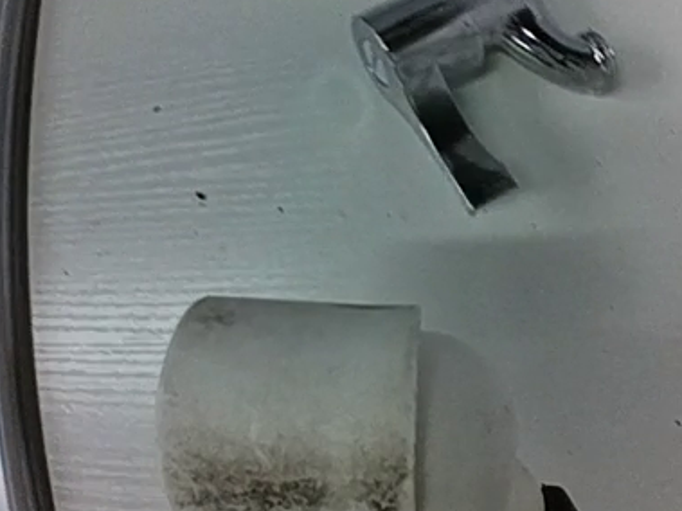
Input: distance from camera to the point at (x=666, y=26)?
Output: Around 18.0 centimetres.
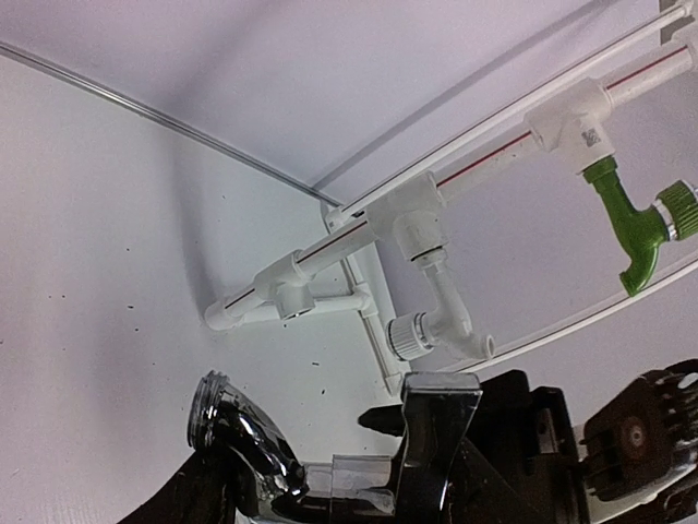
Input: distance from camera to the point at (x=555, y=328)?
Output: Around 52.8 centimetres.
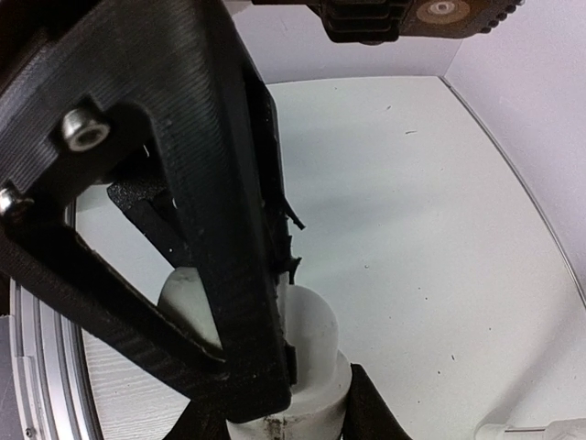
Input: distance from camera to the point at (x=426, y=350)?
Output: Around 31.1 centimetres.
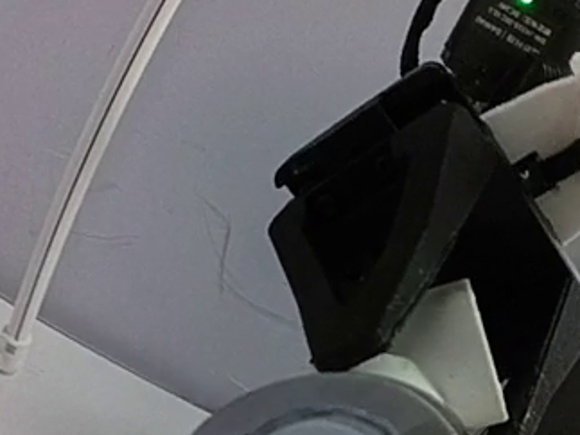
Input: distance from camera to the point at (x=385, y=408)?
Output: Around 6.5 centimetres.
